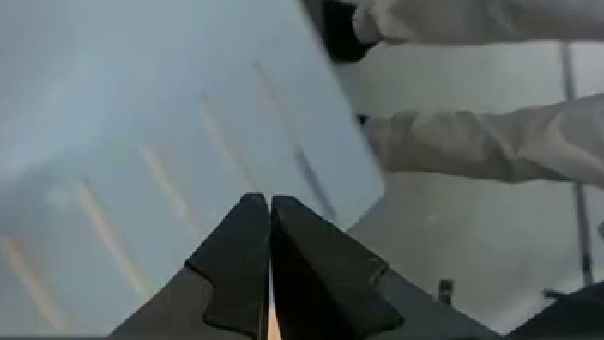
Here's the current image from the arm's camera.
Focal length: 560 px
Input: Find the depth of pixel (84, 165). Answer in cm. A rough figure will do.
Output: ~20 cm.
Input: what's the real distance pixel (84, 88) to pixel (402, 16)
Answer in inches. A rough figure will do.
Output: ~42 in.
